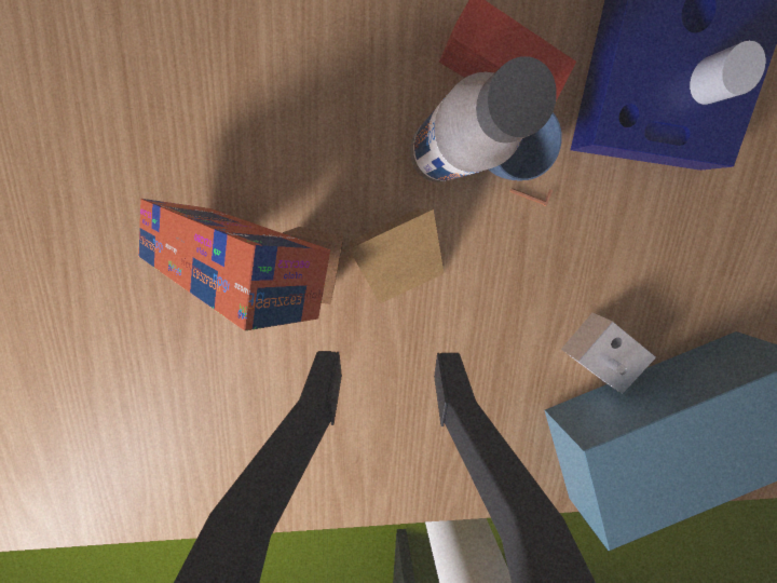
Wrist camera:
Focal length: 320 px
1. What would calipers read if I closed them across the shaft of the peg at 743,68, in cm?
about 3.3 centimetres
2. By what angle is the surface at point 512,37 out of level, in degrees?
about 0 degrees
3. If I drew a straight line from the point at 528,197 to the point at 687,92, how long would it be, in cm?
about 13.3 centimetres
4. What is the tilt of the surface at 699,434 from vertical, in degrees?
about 90 degrees
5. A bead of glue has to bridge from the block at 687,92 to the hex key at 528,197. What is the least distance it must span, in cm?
about 3.5 centimetres
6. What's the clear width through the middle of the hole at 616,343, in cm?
about 1.1 centimetres
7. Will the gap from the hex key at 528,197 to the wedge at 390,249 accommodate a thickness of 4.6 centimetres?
yes
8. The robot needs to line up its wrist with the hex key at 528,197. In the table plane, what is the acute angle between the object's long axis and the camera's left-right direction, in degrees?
about 19 degrees
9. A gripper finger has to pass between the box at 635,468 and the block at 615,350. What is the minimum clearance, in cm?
about 0.6 centimetres
